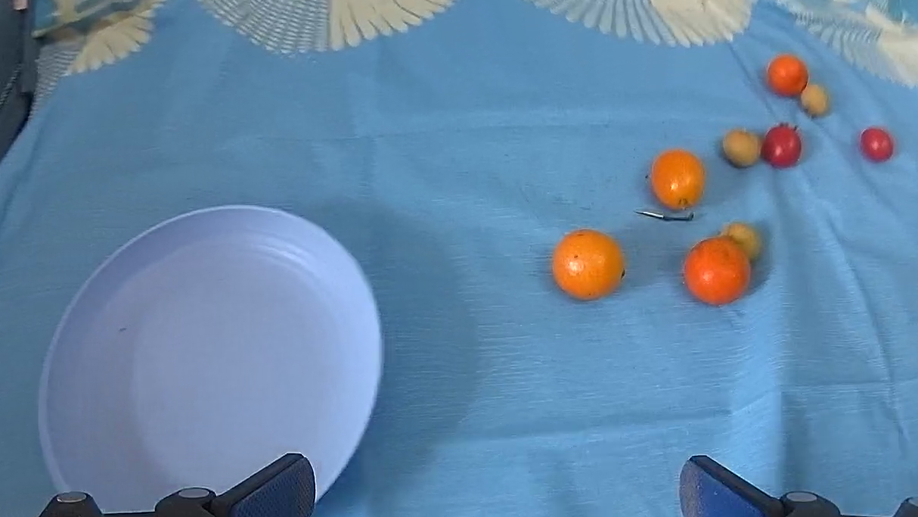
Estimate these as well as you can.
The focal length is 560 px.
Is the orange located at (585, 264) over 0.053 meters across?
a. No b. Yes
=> a. No
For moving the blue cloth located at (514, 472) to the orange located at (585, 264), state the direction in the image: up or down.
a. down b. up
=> b. up
